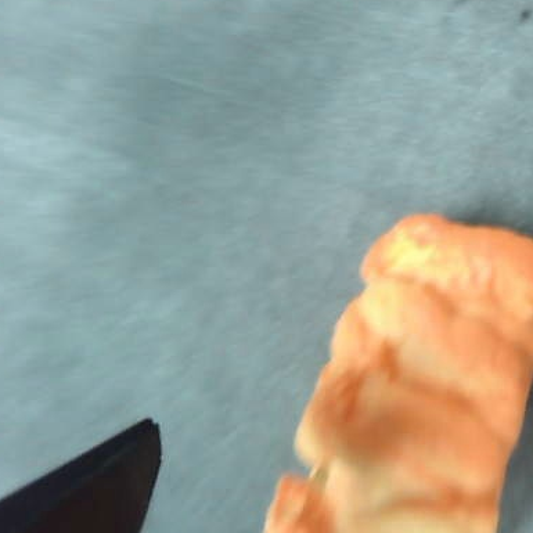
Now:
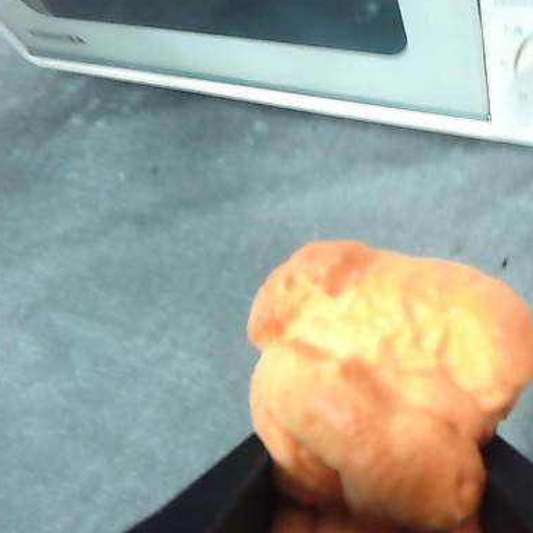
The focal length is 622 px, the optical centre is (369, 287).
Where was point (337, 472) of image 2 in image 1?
moved
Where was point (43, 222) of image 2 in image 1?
out of view
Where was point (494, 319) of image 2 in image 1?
moved
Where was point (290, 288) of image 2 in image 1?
moved
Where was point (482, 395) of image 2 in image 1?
moved
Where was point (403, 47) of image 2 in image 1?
out of view
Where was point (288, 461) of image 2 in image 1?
moved
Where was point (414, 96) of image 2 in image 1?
out of view
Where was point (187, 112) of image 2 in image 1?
out of view
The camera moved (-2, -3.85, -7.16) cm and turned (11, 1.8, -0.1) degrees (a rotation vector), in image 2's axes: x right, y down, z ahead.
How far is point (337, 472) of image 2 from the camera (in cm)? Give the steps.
Same point in image 1: it moved, so can't triangulate
Depth ~ 9.9 cm
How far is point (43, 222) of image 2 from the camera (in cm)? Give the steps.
Same point in image 1: out of view, so can't triangulate
Depth ~ 37.5 cm
